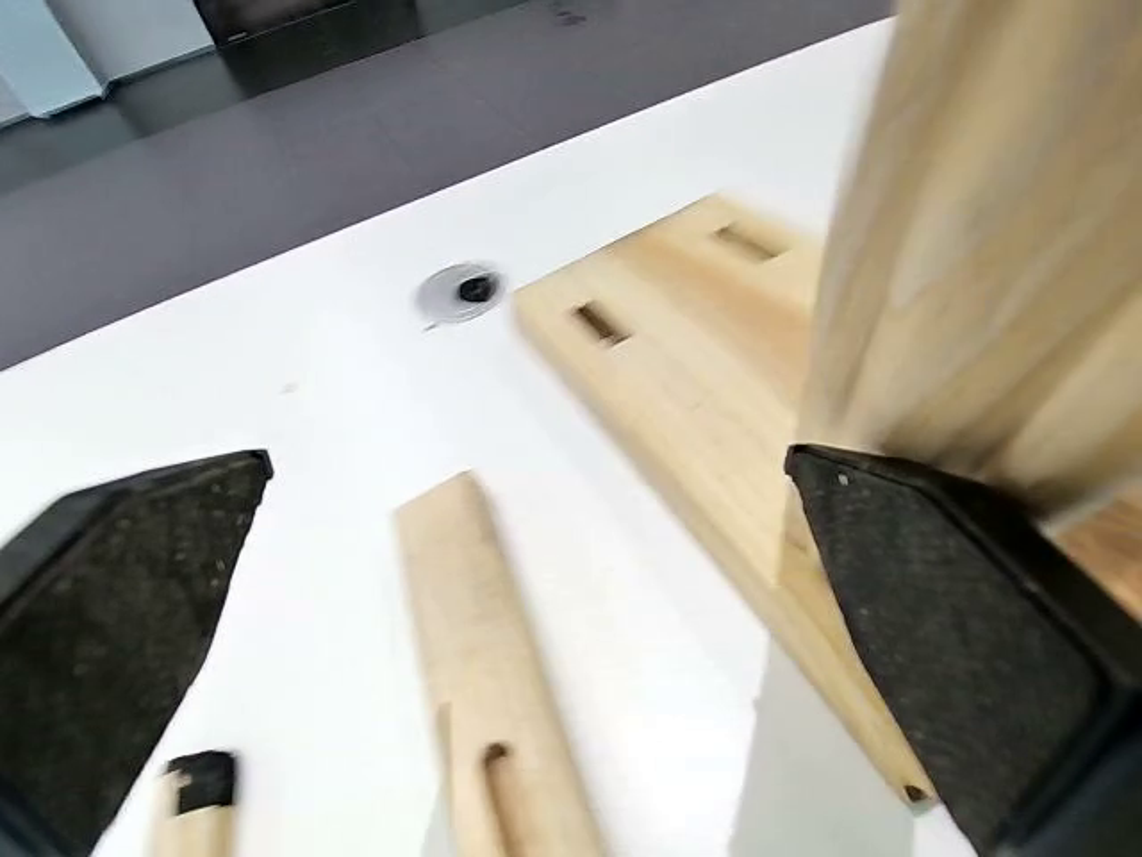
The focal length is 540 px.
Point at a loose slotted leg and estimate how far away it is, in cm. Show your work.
Location: (489, 697)
Edge pixels: (429, 700), (543, 662)
Size in the image = √((543 − 429)² + (700 − 662)²) = 120 px
True size ≈ 3.9 cm
Depth = focal length × true size / size in the image = 540 × 3.9 / 120 = 17.6 cm
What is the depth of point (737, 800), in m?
0.153
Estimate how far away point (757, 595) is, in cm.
18.0
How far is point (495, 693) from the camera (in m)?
0.174
